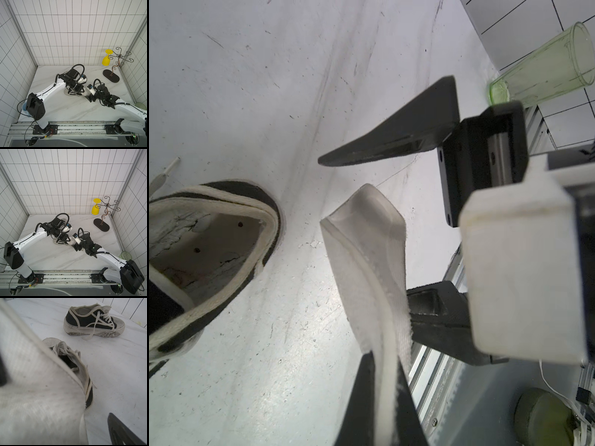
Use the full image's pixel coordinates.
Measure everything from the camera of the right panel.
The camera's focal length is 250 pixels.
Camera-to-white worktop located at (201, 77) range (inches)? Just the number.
9

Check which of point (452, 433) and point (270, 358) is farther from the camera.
point (452, 433)

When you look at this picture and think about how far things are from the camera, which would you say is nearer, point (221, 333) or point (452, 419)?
point (221, 333)

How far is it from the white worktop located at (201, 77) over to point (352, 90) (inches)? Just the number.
6

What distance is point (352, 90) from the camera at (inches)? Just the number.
12

